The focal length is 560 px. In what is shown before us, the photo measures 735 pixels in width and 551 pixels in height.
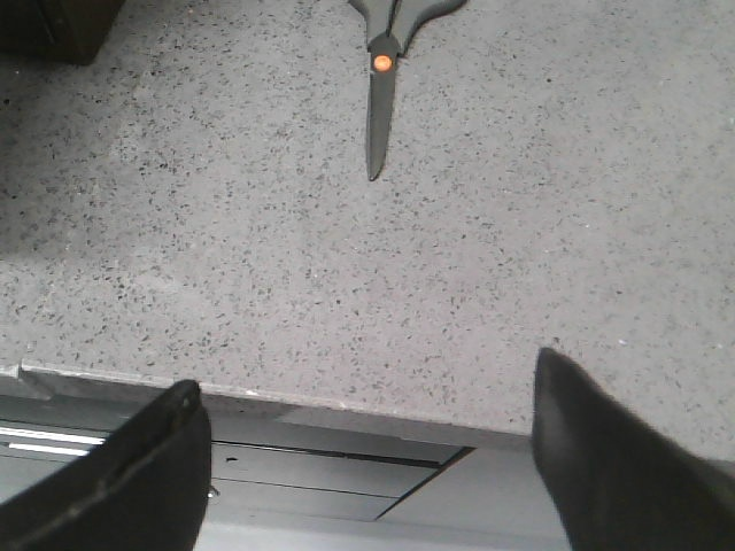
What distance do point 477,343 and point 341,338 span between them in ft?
0.204

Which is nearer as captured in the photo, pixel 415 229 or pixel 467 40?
pixel 415 229

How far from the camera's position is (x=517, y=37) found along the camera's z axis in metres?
0.366

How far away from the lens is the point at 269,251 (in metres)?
0.271

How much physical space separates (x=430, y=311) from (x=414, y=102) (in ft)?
0.435

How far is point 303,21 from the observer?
35.3 centimetres

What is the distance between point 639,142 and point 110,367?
303 mm

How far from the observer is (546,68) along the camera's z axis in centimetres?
35.3

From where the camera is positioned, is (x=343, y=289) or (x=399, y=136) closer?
(x=343, y=289)

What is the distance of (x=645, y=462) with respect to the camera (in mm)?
79

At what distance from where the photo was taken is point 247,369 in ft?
0.799

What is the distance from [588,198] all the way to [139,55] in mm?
263

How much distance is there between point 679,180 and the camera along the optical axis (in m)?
0.319

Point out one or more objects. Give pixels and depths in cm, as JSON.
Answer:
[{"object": "scissors", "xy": [381, 70], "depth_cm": 33.2}]

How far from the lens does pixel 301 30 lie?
1.144 feet

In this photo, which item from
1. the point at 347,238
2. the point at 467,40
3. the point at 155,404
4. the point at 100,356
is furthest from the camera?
the point at 467,40

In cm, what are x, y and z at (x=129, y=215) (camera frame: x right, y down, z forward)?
(-11.3, -2.3, 27.4)

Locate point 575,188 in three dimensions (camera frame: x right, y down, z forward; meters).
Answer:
(0.115, -0.040, 0.309)
